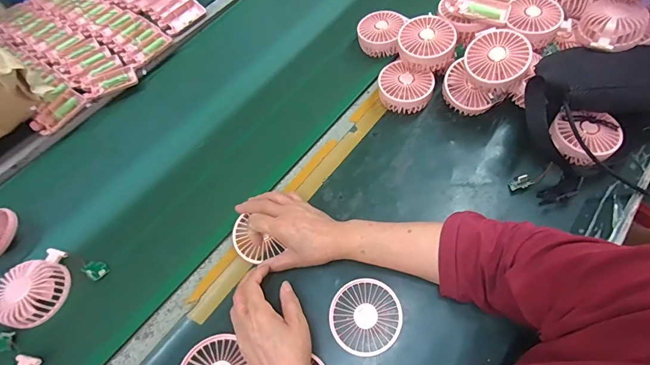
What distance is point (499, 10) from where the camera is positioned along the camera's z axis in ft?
1.759

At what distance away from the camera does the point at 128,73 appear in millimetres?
743

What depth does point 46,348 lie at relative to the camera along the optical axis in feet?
1.642

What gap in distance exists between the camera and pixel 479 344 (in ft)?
1.348

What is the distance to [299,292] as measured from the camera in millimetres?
483

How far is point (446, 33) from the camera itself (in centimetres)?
54.0

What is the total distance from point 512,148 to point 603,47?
19.8 cm

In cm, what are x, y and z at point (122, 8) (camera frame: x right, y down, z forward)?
(-45.3, -39.6, 86.0)

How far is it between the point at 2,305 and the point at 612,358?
26.97 inches

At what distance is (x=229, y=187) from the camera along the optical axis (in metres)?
0.629

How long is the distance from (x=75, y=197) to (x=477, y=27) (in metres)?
0.703

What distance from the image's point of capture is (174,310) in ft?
1.644

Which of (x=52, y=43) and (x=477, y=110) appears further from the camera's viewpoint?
(x=52, y=43)

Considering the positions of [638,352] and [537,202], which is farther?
[537,202]

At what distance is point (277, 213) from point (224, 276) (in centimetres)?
11.4

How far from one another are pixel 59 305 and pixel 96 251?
82 mm

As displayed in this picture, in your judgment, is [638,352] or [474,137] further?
[474,137]

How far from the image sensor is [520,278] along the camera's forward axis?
32.7 centimetres

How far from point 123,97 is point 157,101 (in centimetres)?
7.4

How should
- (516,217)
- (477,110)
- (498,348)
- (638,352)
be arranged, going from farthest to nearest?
(477,110), (516,217), (498,348), (638,352)

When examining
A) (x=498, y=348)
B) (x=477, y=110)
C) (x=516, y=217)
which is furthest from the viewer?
(x=477, y=110)

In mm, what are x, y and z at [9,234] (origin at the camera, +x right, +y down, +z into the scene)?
(-479, 80, 600)

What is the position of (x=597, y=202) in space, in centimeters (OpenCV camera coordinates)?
(39.1, 2.8, 47.7)
